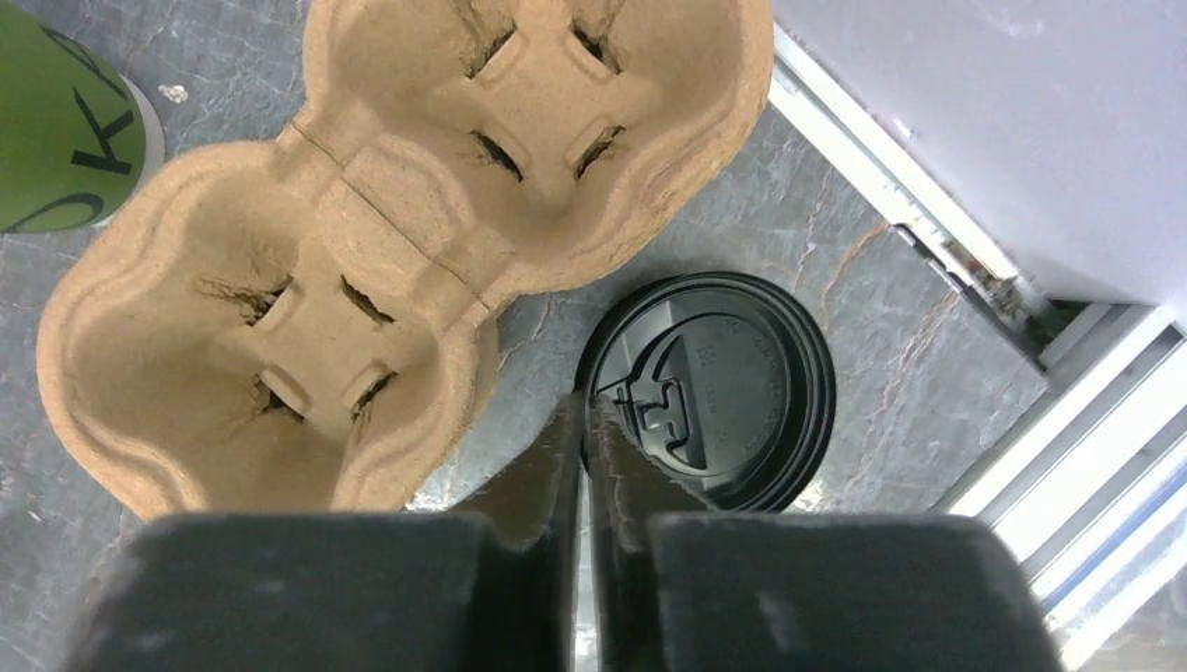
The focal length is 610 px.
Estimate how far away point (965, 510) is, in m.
0.25
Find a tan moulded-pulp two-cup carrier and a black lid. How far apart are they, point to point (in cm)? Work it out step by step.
Tan moulded-pulp two-cup carrier: pixel (269, 339), depth ≈ 19.6 cm
Black lid: pixel (706, 357), depth ≈ 21.2 cm
Difference in the image plane ≈ 14.5 cm
Depth difference = 21.2 - 19.6 = 1.6 cm
Total distance = √(difference in the image plane² + depth difference²) = √(14.5² + 1.6²) = 14.6 cm
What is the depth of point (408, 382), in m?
0.19
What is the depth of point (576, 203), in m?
0.18
